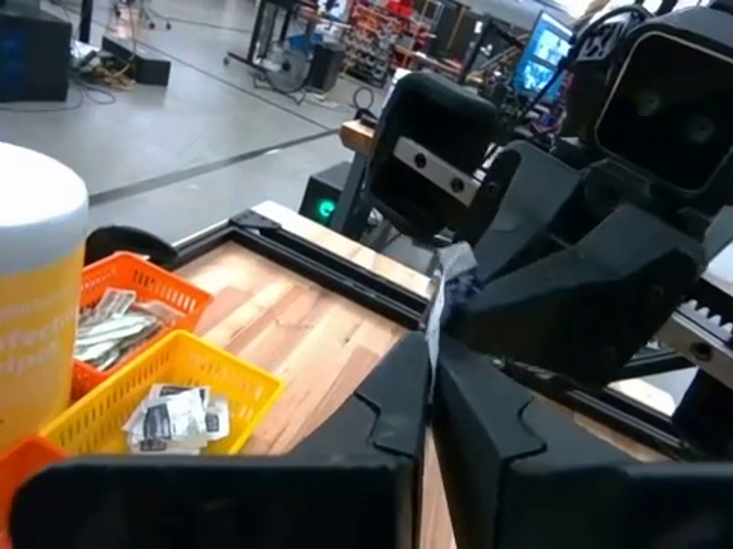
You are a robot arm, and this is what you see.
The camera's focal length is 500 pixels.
Which one's further back, the spot at pixel (293, 279) or the spot at pixel (454, 217)?
Answer: The spot at pixel (293, 279).
How far does the spot at pixel (381, 43) lie from the point of view of this shot (mm)?
Answer: 5145 mm.
Quick check: how far is the spot at pixel (439, 328) from the spot at pixel (381, 43) (mm)?
Answer: 5583 mm.
